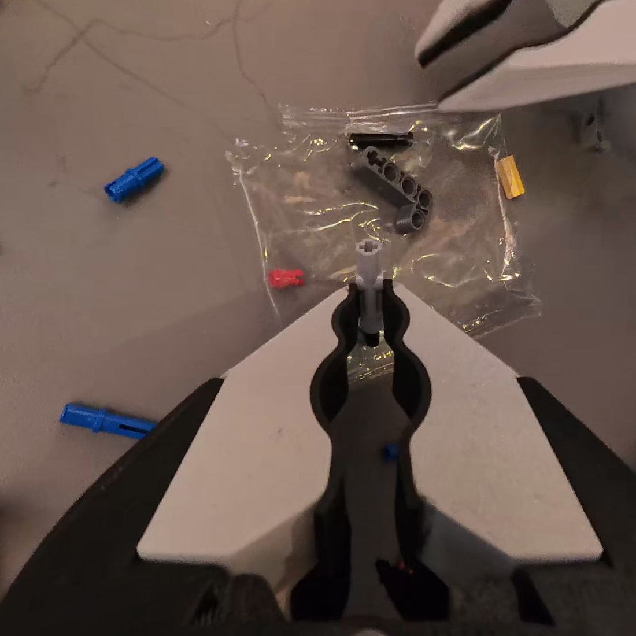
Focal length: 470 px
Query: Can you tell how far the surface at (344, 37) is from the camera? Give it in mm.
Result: Roughly 162mm.
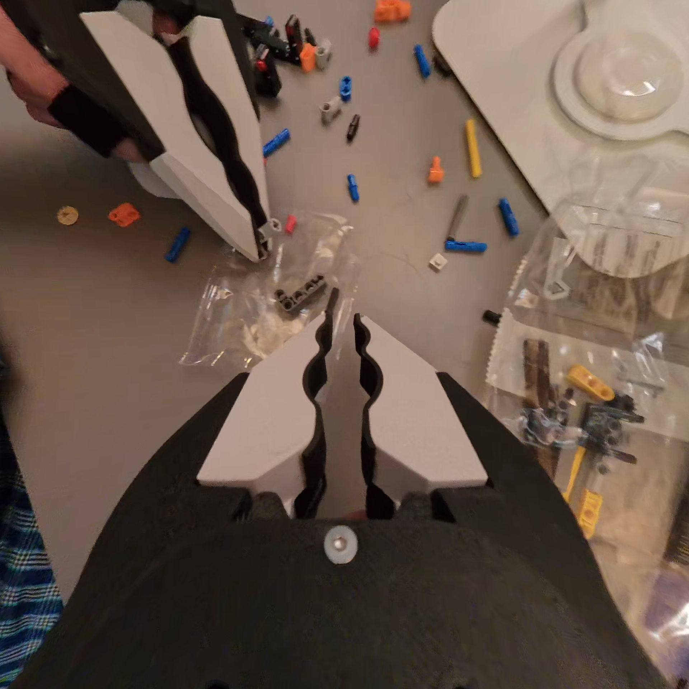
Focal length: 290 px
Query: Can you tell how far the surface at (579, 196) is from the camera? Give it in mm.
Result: Roughly 177mm.
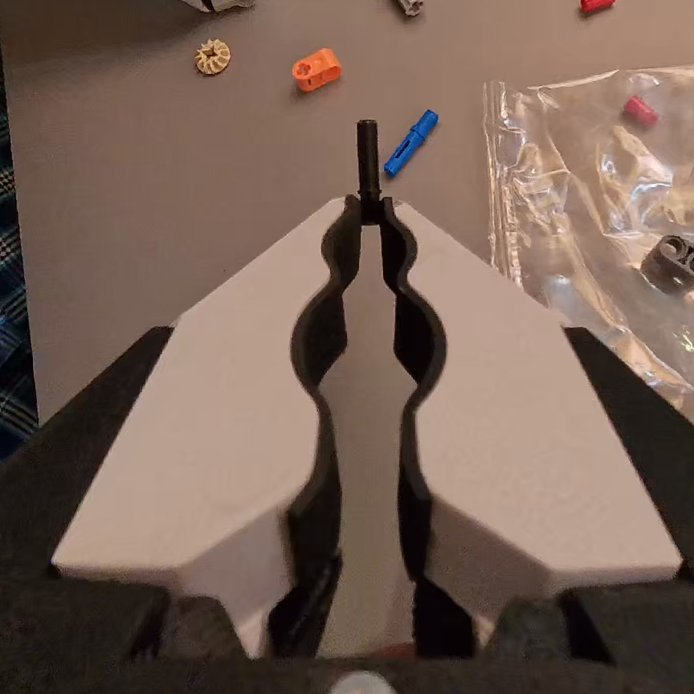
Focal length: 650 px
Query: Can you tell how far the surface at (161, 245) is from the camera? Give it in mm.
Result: Roughly 216mm.
